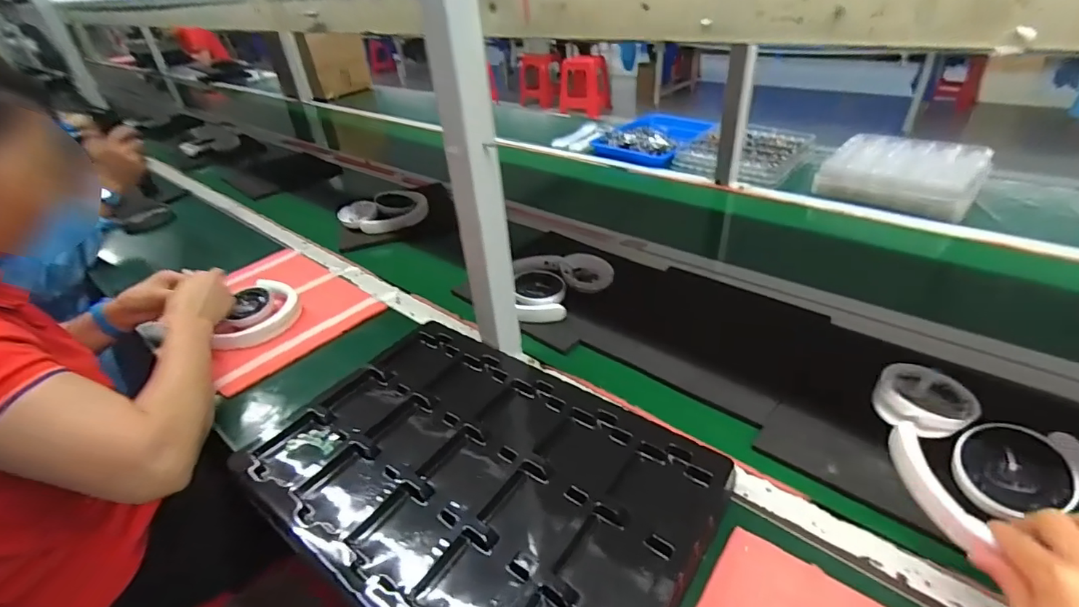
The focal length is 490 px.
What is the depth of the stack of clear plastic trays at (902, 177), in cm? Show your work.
Endpoints: (823, 160), (981, 187)
Physical span ≈ 34.0 cm
Apparent span = √((981 − 823)² + (187 − 160)²) = 160 px
Depth = focal length × physical span ÷ apparent span = 490 × 34.0 ÷ 160 = 104.1 cm
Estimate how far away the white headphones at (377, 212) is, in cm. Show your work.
Endpoints: (343, 226), (427, 199)
Physical span ≈ 19.8 cm
Apparent span = √((427 − 343)² + (226 − 199)²) = 88 px
Depth = focal length × physical span ÷ apparent span = 490 × 19.8 ÷ 88 = 110.2 cm
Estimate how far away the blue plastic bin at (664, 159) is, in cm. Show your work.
Endpoints: (592, 151), (715, 124)
Physical span ≈ 35.5 cm
Apparent span = √((715 − 592)² + (151 − 124)²) = 126 px
Depth = focal length × physical span ÷ apparent span = 490 × 35.5 ÷ 126 = 138.1 cm
